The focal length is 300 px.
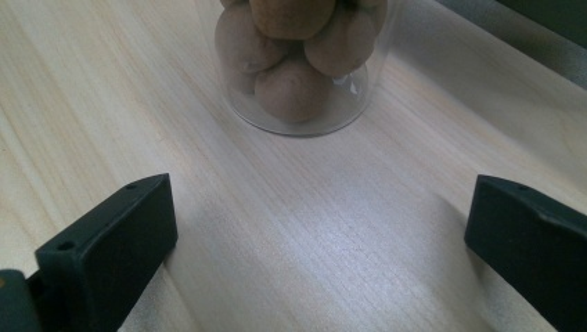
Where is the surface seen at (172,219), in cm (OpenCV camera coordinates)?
(-3.6, 1.6, 8.9)

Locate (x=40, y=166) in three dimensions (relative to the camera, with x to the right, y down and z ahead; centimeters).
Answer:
(-10.7, 0.0, 12.7)

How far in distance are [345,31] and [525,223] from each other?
2.84 inches

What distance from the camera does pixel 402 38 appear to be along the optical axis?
16.8 cm

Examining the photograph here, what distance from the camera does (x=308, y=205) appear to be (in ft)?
0.40

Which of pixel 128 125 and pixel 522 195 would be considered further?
pixel 128 125

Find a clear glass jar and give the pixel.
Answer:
(305,104)

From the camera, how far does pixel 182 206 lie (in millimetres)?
120

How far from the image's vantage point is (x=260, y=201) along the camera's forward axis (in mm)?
121

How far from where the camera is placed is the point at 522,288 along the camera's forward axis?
7.1 cm

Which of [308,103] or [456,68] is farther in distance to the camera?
[456,68]

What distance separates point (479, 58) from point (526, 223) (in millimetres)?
126

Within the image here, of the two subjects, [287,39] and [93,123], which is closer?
[287,39]

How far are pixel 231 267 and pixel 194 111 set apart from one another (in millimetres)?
74

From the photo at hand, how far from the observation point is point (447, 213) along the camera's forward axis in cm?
12.0

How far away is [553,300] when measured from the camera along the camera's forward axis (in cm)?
6.4

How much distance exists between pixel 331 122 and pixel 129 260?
0.09 metres

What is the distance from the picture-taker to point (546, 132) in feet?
0.46
